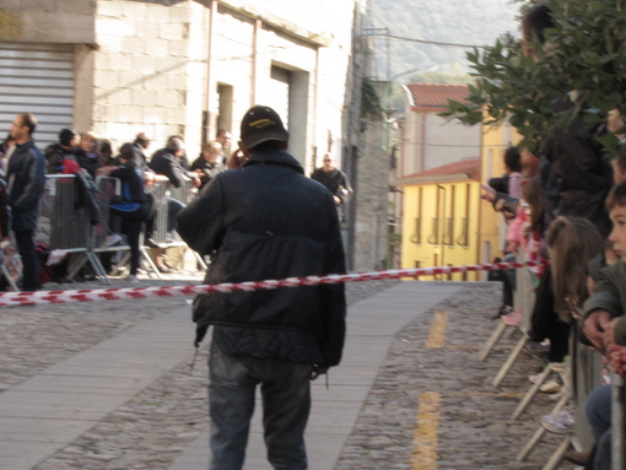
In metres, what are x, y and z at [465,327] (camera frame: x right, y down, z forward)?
(1.57, 0.95, 25.38)

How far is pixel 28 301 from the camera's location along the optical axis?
11.8 meters

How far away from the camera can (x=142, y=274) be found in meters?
35.3

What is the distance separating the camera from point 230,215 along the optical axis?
9.69 metres

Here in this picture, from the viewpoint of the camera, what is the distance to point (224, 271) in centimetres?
970

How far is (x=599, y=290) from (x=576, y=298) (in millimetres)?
3729

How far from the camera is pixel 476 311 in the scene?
2866 centimetres

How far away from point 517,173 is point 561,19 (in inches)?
531

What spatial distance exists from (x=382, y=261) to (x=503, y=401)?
190 feet

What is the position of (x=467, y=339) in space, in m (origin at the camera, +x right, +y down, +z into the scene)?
(1.46, 0.99, 23.42)

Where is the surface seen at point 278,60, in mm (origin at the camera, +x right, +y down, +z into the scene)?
(-696, -3468, 48995)

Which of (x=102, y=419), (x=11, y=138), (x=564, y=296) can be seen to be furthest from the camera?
(x=11, y=138)

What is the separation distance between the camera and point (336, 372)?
19312 millimetres

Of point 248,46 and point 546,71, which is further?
point 248,46

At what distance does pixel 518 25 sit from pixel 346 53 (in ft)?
152

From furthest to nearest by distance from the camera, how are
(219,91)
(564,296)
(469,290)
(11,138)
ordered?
(219,91) > (469,290) > (11,138) > (564,296)

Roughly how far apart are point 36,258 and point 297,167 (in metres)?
17.7

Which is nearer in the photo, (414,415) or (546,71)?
(546,71)

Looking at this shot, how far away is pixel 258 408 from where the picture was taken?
655 inches

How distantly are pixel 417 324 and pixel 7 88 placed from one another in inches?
583

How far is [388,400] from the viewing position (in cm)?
1725

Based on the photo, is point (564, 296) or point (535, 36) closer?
point (535, 36)

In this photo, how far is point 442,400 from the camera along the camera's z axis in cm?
1726
